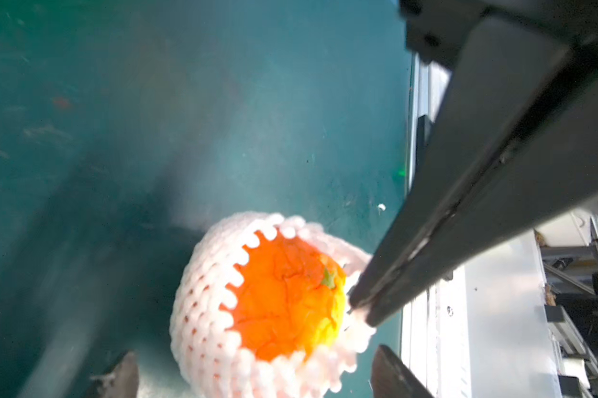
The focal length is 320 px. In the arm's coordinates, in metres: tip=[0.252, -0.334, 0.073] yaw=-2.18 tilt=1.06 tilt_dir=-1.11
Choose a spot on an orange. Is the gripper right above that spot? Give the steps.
Orange: at (289, 309)
Going straight down, the gripper lands at: (220, 340)
Error right in the picture ≈ 0.023 m
Error up in the picture ≈ 0.009 m
Picture right, in the arm's axes = (cos(yaw), sin(yaw)) = (cos(-2.18), sin(-2.18)) = (-0.572, -0.820)
Picture up, in the arm's axes = (-sin(yaw), cos(yaw)) = (0.820, -0.572)
Move = error right × picture right + error up × picture up = 0.023 × (-0.572, -0.820) + 0.009 × (0.820, -0.572) = (-0.006, -0.024) m
Goal = tip + move = (0.252, -0.334) + (-0.006, -0.024) = (0.246, -0.358) m
Distance to move = √((-0.006)² + (-0.024)²) = 0.025 m
Lined up (within 0.02 m)? 0.025 ≥ 0.02, so no
